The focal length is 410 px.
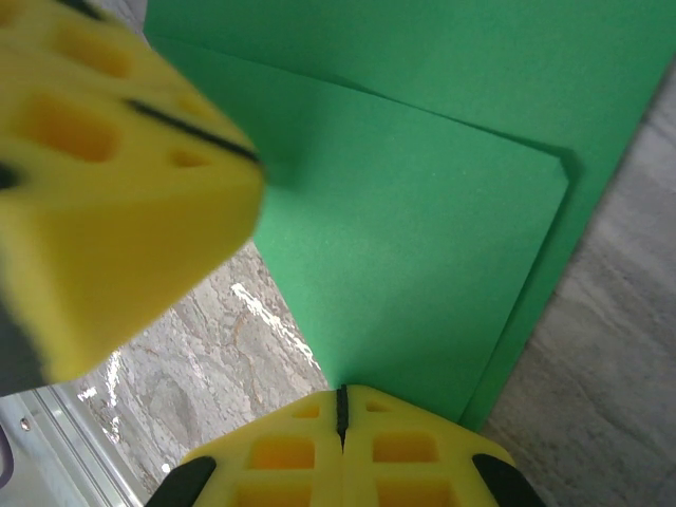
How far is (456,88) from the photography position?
0.204 feet

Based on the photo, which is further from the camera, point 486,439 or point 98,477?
point 98,477

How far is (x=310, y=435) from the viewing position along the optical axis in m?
0.07

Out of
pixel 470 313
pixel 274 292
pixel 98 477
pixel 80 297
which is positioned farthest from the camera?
pixel 98 477

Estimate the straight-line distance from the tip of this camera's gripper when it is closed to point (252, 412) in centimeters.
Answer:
3.9

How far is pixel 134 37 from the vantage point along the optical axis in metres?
0.07

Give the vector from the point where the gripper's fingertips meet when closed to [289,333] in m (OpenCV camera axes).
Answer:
(-0.013, -0.016, 0.008)

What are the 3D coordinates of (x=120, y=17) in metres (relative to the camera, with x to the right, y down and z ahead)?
(-0.060, -0.065, 0.111)

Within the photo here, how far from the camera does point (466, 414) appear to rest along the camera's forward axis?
0.08m

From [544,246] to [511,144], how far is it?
16 millimetres

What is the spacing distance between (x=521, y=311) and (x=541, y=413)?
0.061 feet

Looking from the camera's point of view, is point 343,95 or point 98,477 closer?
point 343,95

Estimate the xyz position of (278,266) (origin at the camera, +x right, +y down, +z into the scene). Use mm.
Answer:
(-14, 3, 96)

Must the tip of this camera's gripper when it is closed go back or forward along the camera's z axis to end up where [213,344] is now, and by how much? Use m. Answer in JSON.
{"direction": "forward", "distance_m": 0.031}

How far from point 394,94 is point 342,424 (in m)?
0.06

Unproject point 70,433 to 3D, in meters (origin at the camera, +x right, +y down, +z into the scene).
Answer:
(-0.164, 0.109, 0.248)

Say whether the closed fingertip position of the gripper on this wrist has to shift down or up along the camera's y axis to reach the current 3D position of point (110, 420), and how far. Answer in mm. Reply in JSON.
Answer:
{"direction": "down", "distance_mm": 46}

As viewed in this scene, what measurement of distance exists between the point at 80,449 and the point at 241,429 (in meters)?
0.23

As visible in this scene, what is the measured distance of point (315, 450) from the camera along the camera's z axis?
66 millimetres

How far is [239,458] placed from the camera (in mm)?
63

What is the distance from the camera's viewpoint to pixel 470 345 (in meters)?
0.07

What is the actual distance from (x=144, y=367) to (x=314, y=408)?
10.6 centimetres

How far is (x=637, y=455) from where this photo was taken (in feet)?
0.20

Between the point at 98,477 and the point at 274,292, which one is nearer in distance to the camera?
the point at 274,292

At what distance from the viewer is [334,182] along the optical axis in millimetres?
80

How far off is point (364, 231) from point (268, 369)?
5.3 centimetres

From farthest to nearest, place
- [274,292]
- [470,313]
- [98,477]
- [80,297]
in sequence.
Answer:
[98,477]
[274,292]
[470,313]
[80,297]
